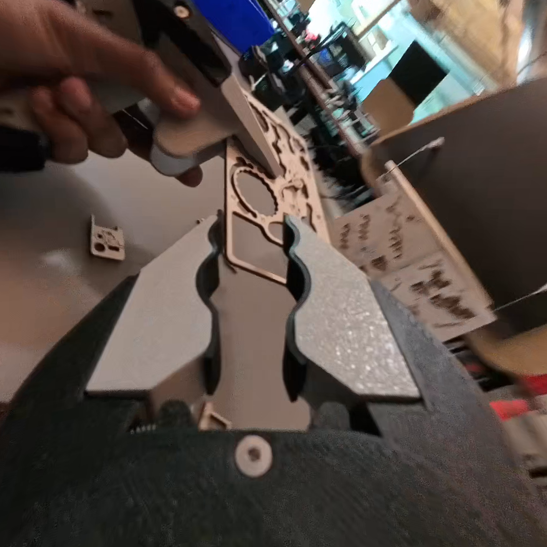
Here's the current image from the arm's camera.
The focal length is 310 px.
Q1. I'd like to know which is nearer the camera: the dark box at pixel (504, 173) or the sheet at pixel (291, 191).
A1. the sheet

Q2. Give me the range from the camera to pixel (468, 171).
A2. I'd say 40.2 cm.

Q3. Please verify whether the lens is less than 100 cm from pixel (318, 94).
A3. No.

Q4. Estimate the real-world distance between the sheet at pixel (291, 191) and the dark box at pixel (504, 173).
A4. Around 34.2 cm.

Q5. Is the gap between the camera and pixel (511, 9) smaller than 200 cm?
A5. No.

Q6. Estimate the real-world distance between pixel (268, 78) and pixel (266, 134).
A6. Around 59.1 cm.

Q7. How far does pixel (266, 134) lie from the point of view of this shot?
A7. Estimated at 19.9 cm.

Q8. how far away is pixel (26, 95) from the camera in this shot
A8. It's about 13.2 cm away.

